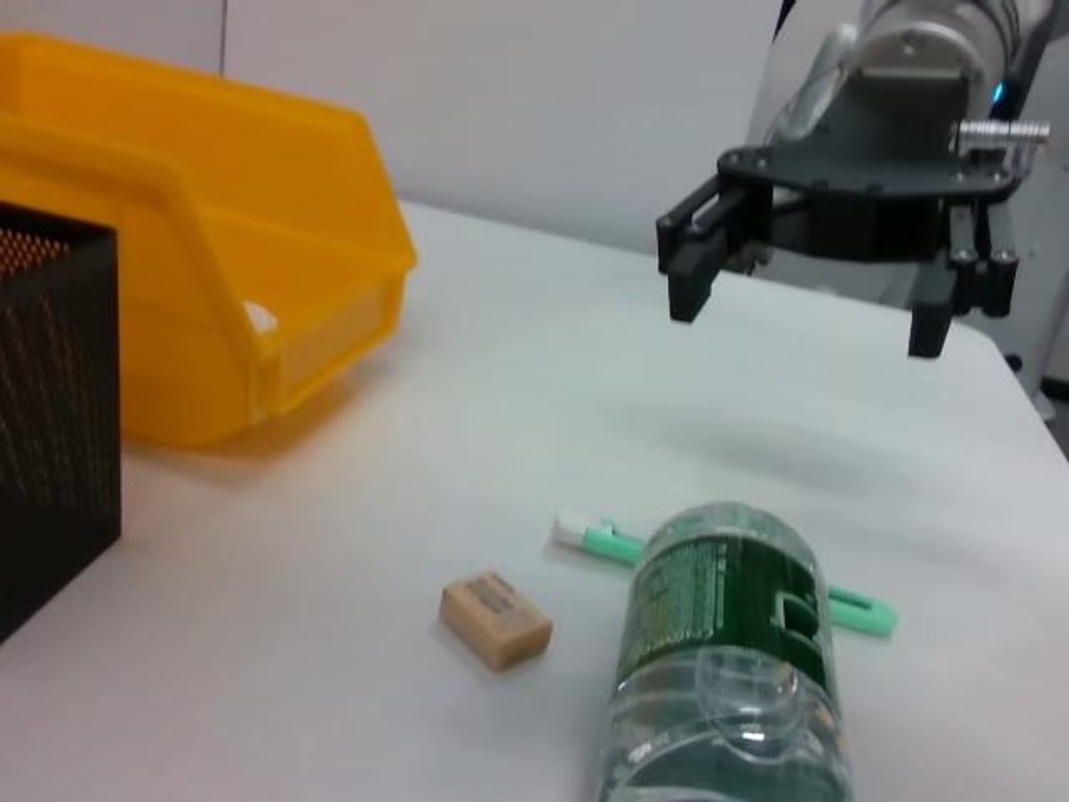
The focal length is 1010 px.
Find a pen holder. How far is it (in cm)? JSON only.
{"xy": [52, 403], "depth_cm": 28.9}
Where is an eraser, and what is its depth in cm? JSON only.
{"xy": [496, 617], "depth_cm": 32.1}
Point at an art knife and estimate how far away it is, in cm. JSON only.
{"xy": [592, 535], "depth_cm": 38.2}
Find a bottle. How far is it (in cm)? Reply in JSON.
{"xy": [727, 667], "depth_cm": 24.4}
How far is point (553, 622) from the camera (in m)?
0.35
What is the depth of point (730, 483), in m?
0.46
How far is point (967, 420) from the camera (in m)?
0.57
